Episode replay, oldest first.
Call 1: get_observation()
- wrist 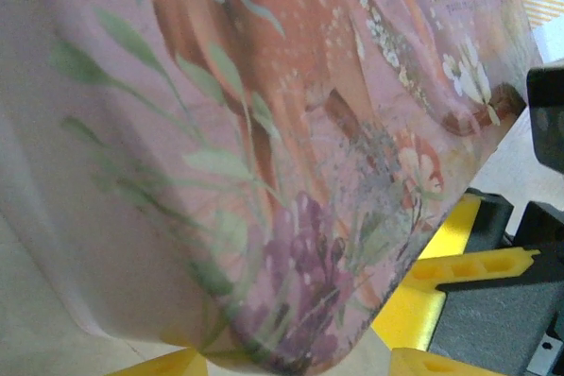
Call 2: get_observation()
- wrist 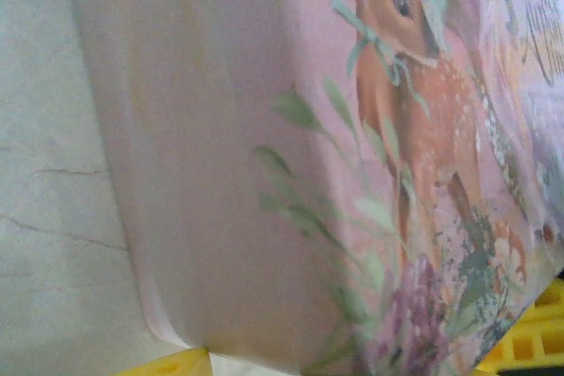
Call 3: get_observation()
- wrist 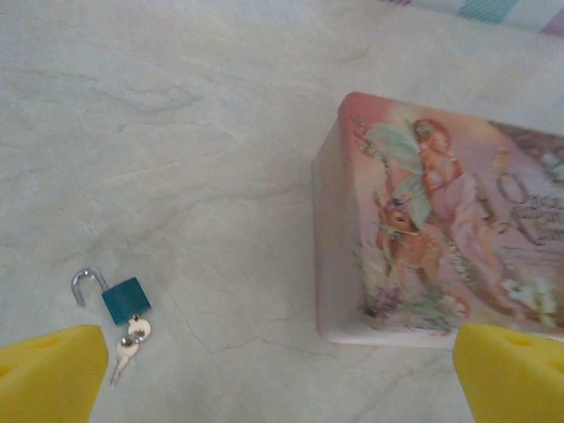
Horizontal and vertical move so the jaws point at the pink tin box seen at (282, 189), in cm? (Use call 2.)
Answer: left: 0.3 and up: 5.2
